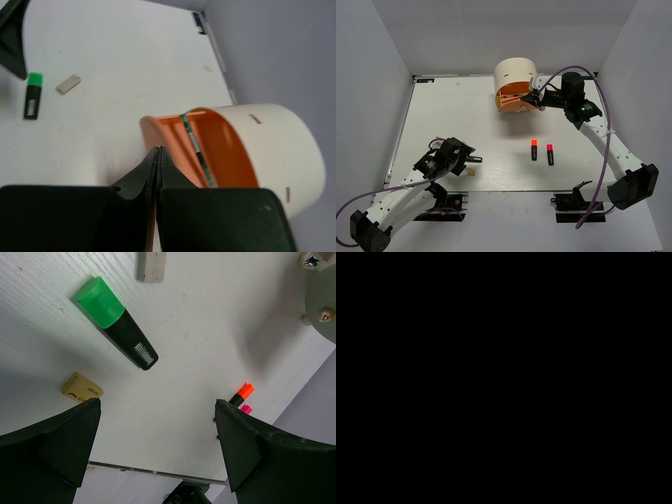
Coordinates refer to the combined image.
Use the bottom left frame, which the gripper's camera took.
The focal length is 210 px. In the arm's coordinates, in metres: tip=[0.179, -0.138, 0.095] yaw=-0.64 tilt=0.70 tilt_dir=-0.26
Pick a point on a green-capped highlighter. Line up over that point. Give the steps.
Green-capped highlighter: pixel (116, 331)
Going straight down, the gripper lands at: (106, 356)
Gap right in the picture ≈ 0.008 m
Gap up in the picture ≈ 0.030 m
Picture right, in the arm's axes = (cos(yaw), sin(yaw)) = (cos(-0.64), sin(-0.64)) = (0.802, -0.597)
Picture up, in the arm's axes = (-sin(yaw), cos(yaw)) = (0.597, 0.802)
Move = gap right × picture right + gap up × picture up = 0.008 × (0.802, -0.597) + 0.030 × (0.597, 0.802) = (0.024, 0.019) m
Goal = tip + move = (0.179, -0.138) + (0.024, 0.019) = (0.203, -0.119) m
Distance to move = √(0.024² + 0.019²) = 0.031 m
Lined up before moving (within 0.02 m)? 0.031 ≥ 0.02, so no
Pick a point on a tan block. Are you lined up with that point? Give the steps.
Tan block: pixel (81, 389)
Going straight down, the gripper lands at: (106, 356)
Gap right in the picture ≈ -0.033 m
Gap up in the picture ≈ -0.019 m
Picture right, in the arm's axes = (cos(yaw), sin(yaw)) = (cos(-0.64), sin(-0.64)) = (0.802, -0.597)
Picture up, in the arm's axes = (-sin(yaw), cos(yaw)) = (0.597, 0.802)
Move = gap right × picture right + gap up × picture up = -0.033 × (0.802, -0.597) + (-0.019) × (0.597, 0.802) = (-0.038, 0.004) m
Goal = tip + move = (0.179, -0.138) + (-0.038, 0.004) = (0.141, -0.134) m
Distance to move = √((-0.038)² + 0.004²) = 0.038 m
Lined up (within 0.02 m)? 0.038 ≥ 0.02, so no
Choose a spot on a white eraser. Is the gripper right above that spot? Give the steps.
White eraser: pixel (152, 264)
Going straight down, the gripper lands at: (106, 356)
Gap right in the picture ≈ 0.050 m
Gap up in the picture ≈ 0.077 m
Picture right, in the arm's axes = (cos(yaw), sin(yaw)) = (cos(-0.64), sin(-0.64)) = (0.802, -0.597)
Picture up, in the arm's axes = (-sin(yaw), cos(yaw)) = (0.597, 0.802)
Move = gap right × picture right + gap up × picture up = 0.050 × (0.802, -0.597) + 0.077 × (0.597, 0.802) = (0.086, 0.032) m
Goal = tip + move = (0.179, -0.138) + (0.086, 0.032) = (0.265, -0.106) m
Distance to move = √(0.086² + 0.032²) = 0.092 m
Lined up (within 0.02 m)? 0.092 ≥ 0.02, so no
